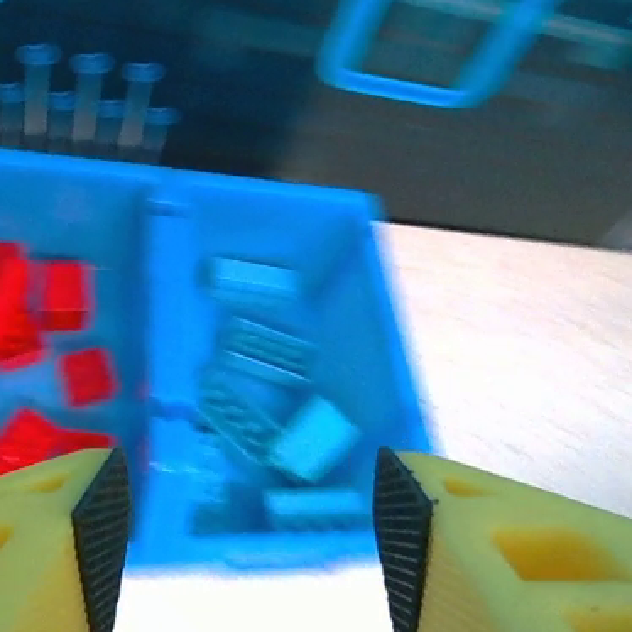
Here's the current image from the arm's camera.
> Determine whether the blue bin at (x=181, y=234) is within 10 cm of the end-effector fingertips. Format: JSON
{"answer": false}
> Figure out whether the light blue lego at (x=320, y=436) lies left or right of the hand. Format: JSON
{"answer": "right"}
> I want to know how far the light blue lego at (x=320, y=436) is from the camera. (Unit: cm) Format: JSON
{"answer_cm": 44.0}
